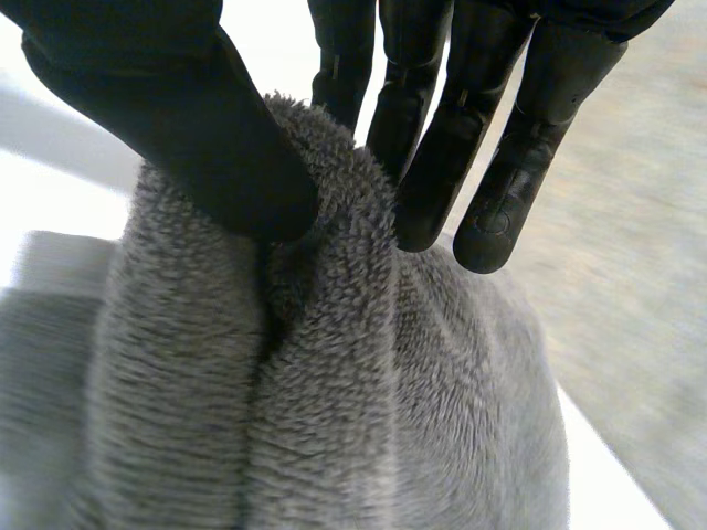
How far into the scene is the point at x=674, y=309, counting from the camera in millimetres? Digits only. 530
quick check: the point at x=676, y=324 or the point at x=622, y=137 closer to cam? point at x=676, y=324
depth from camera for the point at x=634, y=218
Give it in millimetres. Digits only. 583
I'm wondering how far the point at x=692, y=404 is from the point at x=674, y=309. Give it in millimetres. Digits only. 111
